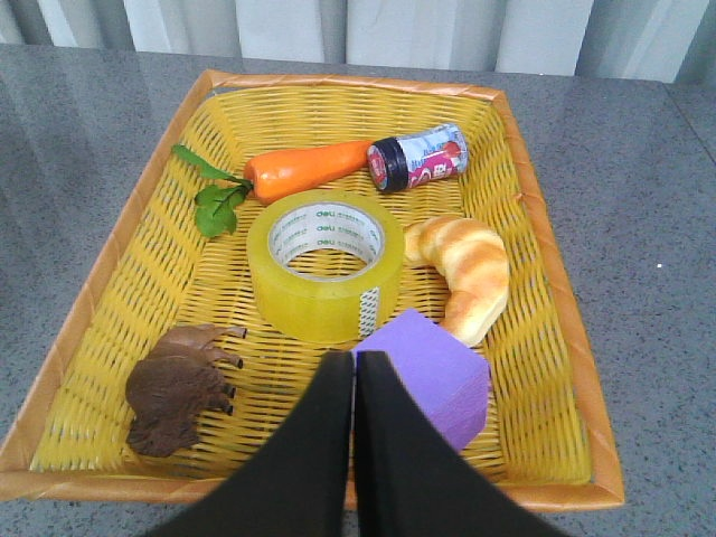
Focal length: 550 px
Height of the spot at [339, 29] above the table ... 3.7 cm.
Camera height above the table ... 32.1 cm.
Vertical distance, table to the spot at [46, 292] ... 0.0 cm.
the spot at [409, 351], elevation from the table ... 7.2 cm.
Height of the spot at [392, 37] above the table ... 3.5 cm.
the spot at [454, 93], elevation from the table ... 5.9 cm.
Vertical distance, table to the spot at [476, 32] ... 4.2 cm.
